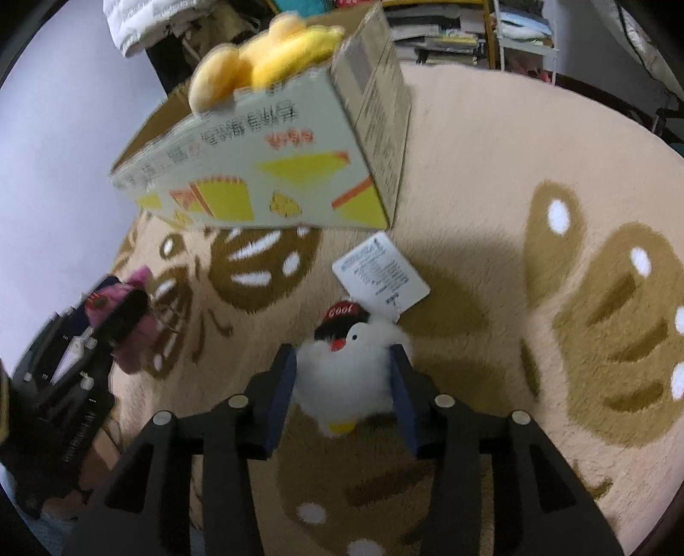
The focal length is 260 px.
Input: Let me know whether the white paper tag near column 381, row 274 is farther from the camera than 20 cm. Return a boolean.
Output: False
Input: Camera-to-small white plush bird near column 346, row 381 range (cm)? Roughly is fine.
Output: 11
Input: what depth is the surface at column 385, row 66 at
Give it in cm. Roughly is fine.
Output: 12
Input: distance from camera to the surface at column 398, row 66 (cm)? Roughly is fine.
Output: 15
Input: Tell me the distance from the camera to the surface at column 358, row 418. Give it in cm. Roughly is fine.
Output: 11
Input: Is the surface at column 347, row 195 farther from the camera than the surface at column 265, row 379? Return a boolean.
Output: True
